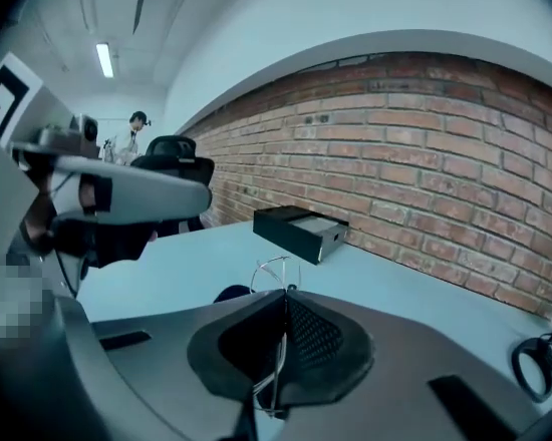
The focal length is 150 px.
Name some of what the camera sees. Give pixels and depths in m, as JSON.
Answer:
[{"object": "dark case", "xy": [233, 292], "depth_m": 0.200}]

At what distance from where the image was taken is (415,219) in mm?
336

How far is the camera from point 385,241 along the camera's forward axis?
1.332 ft

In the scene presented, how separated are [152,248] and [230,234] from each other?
0.23 m

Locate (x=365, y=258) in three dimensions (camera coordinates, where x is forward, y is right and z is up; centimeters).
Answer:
(41.3, 27.5, -11.8)

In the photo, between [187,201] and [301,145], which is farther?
[301,145]

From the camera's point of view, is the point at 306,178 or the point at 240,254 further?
the point at 306,178

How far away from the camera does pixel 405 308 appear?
22.2 cm

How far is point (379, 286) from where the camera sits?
0.959ft

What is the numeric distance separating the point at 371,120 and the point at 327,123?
16.2 cm

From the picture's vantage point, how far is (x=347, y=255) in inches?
16.65

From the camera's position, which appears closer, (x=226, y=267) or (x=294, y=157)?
(x=226, y=267)

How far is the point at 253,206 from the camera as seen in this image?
0.86 meters

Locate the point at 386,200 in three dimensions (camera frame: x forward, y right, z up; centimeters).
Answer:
(38.9, 33.6, 6.0)

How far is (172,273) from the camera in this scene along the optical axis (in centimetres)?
28.5

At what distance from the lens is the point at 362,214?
1.479 ft

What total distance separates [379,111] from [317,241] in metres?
0.45

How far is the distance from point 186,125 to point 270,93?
1.31 metres
